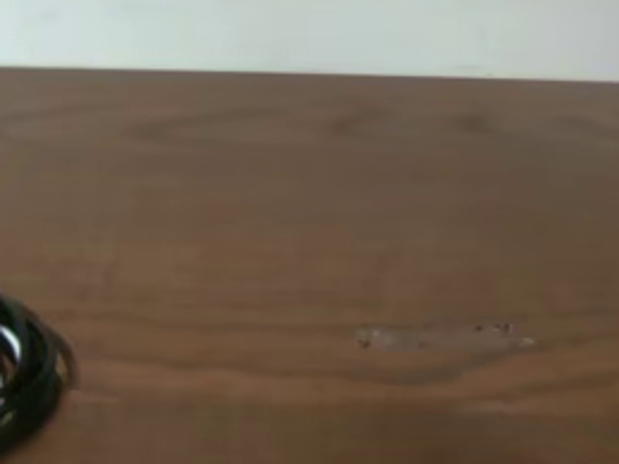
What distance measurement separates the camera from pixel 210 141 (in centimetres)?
51.7

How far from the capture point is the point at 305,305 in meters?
0.376

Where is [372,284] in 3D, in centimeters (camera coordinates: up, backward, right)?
(-2.6, -39.0, 3.2)

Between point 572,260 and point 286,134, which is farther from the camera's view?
point 286,134

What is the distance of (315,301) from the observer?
380mm

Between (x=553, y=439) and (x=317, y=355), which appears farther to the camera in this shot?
(x=317, y=355)

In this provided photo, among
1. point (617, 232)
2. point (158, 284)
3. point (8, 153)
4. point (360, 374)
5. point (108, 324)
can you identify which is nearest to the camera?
point (360, 374)

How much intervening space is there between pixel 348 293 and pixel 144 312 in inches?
3.91

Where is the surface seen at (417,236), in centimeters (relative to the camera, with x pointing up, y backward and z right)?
(-0.2, -42.4, 6.0)

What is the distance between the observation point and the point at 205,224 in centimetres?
43.5

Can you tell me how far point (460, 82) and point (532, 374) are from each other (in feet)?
1.039

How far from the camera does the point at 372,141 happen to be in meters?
0.517

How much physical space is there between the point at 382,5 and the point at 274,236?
0.243 meters

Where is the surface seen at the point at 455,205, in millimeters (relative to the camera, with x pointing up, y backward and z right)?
(16, -449, 86)

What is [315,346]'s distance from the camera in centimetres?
35.4

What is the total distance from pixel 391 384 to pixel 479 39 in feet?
1.134

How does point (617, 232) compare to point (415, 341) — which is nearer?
point (415, 341)

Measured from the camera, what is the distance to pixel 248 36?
1.959ft

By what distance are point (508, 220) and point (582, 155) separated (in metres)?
0.100

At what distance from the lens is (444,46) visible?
59.3cm

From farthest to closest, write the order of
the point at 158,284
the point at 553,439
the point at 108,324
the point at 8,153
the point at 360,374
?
the point at 8,153, the point at 158,284, the point at 108,324, the point at 360,374, the point at 553,439

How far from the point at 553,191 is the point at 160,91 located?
0.296m

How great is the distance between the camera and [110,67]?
0.615 m
